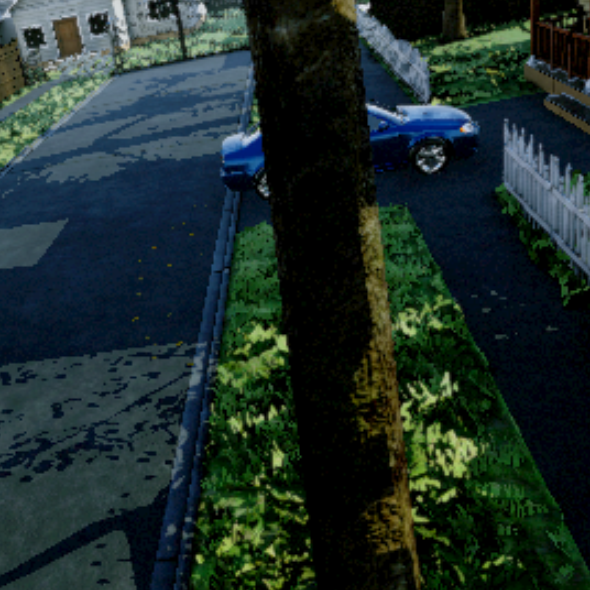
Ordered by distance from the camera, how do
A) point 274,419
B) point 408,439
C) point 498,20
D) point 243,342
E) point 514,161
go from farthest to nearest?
1. point 498,20
2. point 514,161
3. point 243,342
4. point 274,419
5. point 408,439

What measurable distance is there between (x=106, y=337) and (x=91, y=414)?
1758mm

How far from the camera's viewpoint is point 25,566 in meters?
5.76

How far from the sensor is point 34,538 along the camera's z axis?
6.05m

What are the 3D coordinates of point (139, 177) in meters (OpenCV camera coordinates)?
(-3.68, -2.79, 16.06)

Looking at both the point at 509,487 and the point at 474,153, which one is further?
the point at 474,153

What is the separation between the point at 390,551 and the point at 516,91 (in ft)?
48.7

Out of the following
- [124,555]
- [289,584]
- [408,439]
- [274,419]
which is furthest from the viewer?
[274,419]

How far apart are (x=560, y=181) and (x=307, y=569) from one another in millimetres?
5887

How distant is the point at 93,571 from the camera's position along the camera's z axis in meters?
5.70

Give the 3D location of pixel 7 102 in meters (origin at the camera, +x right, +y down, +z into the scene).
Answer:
(-12.92, -8.74, 29.47)

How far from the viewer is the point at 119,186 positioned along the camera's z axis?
51.3 feet

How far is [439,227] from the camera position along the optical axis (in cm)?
1094

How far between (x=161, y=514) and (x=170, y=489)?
0.31 meters

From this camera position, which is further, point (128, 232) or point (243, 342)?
point (128, 232)

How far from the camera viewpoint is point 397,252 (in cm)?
1033

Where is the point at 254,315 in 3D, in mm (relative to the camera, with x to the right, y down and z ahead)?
(-593, 256, 9354)

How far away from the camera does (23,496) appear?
654 cm

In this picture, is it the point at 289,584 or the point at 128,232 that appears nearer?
the point at 289,584

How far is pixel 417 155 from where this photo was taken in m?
12.9

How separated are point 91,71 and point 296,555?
32091mm

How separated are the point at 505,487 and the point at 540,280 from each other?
12.4 feet

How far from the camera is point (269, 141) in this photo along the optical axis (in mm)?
3459
